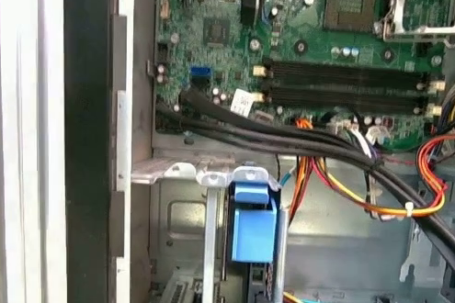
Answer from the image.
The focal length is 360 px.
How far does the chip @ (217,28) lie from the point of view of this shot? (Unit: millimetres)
299 millimetres

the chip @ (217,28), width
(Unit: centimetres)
2.1 centimetres

